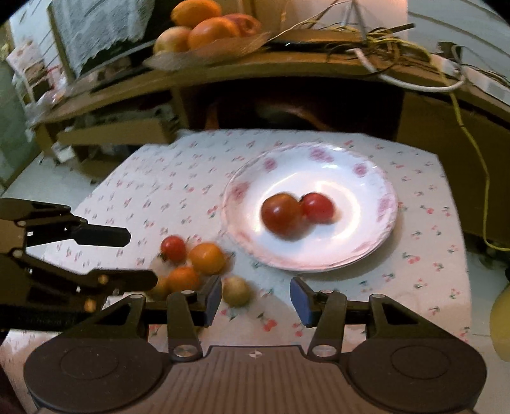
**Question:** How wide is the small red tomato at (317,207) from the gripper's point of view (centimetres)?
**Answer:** 3 centimetres.

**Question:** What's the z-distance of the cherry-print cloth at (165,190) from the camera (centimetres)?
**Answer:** 33 centimetres.

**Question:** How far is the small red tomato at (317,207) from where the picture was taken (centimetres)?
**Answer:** 22 centimetres.

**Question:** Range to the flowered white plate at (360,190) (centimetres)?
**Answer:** 25 centimetres.

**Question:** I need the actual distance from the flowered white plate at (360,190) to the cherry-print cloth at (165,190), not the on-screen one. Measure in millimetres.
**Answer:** 266 millimetres.

